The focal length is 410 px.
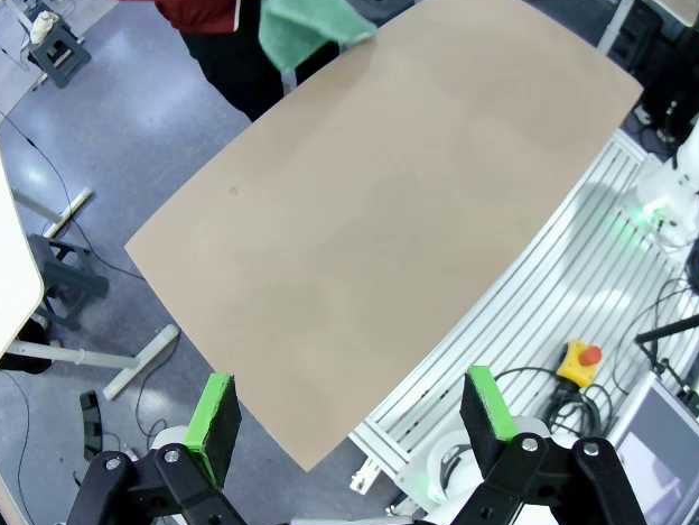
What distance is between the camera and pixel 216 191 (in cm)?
80.8

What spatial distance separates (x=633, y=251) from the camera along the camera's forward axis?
827 millimetres

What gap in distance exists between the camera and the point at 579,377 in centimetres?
70.3

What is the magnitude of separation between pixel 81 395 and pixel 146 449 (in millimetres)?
437

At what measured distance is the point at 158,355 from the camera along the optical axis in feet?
5.38

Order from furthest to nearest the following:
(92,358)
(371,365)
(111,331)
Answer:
(111,331) → (92,358) → (371,365)

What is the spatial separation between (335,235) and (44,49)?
2.65 m

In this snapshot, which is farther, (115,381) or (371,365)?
(115,381)

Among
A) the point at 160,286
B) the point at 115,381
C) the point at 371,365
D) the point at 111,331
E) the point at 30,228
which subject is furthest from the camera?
the point at 30,228

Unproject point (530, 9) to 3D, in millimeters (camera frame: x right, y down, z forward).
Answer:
(503, -706, 901)

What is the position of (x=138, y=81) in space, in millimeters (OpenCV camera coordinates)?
(-1328, -1143, 2147)

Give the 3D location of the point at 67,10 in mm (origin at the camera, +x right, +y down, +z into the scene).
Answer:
(-2702, -2426, 2664)

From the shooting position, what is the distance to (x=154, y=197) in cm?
186.3

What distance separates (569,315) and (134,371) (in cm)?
166.5

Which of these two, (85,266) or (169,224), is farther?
(85,266)

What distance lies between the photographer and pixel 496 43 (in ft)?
2.84

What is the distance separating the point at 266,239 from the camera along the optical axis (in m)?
0.77

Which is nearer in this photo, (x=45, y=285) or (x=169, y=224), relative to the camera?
(x=169, y=224)

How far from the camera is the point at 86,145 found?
2.04 meters

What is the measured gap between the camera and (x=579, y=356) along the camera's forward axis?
710 mm

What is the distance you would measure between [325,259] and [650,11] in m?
2.40

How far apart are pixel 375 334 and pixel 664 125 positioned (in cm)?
201.7

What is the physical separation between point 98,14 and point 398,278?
3.60 m
